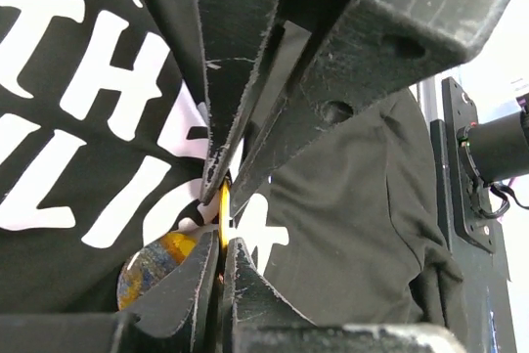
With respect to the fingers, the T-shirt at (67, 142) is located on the left.
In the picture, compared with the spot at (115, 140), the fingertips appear lower.
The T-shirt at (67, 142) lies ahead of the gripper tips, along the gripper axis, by 1.1 inches.
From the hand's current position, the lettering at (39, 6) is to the left.
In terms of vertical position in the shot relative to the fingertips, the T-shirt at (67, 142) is further up.
